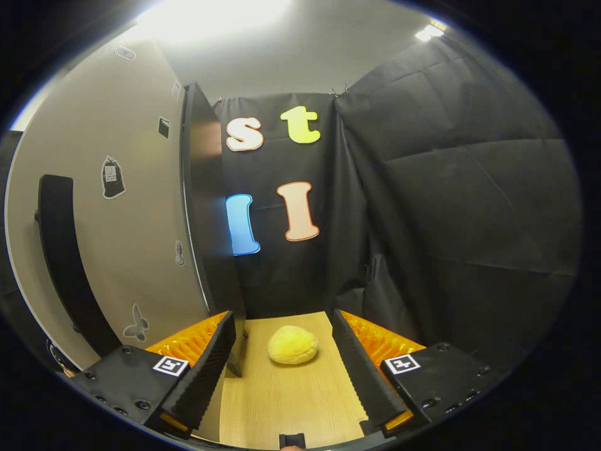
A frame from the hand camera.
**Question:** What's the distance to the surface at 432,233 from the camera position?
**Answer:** It's about 0.491 m away.

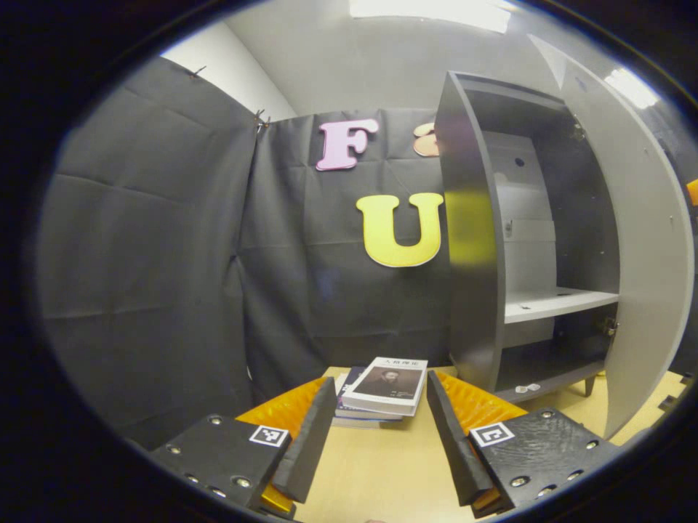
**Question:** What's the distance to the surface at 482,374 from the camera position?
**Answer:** It's about 0.367 m away.

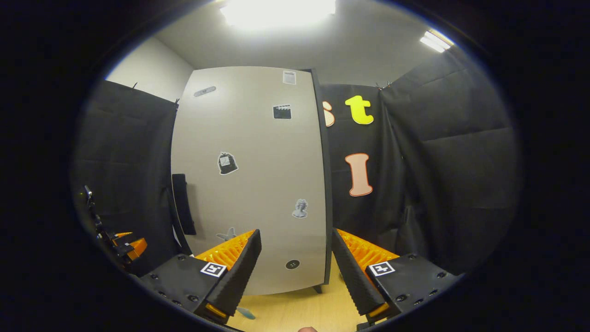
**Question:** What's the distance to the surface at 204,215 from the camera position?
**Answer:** It's about 0.224 m away.

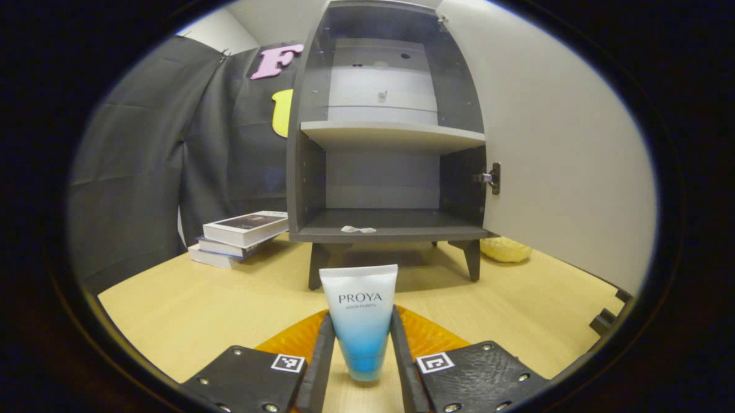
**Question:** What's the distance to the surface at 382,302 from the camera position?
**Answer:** It's about 0.120 m away.

